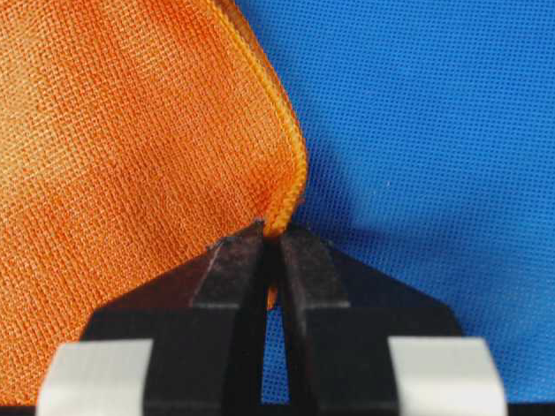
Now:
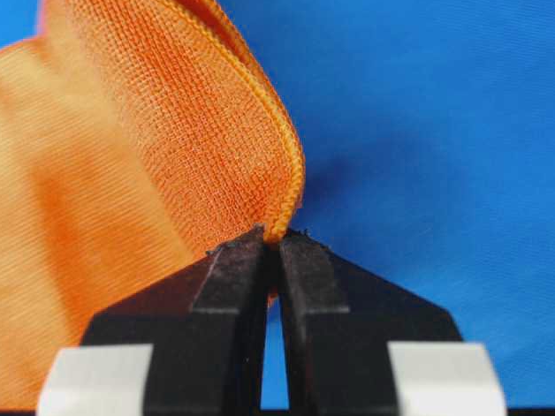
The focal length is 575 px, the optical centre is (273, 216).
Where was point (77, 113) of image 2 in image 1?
out of view
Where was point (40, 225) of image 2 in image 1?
out of view
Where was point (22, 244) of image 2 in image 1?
out of view
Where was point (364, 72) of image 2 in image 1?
out of view
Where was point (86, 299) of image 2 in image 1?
out of view
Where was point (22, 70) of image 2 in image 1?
out of view
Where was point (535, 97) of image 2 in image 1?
out of view
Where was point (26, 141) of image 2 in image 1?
out of view
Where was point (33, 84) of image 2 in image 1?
out of view
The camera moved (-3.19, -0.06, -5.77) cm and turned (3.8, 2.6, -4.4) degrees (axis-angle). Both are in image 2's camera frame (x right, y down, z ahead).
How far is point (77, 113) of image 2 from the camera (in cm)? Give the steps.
Same point in image 1: out of view, so can't triangulate
Estimated depth ≈ 22.6 cm
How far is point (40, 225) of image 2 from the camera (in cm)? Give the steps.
Same point in image 1: out of view, so can't triangulate
Estimated depth ≈ 22.0 cm
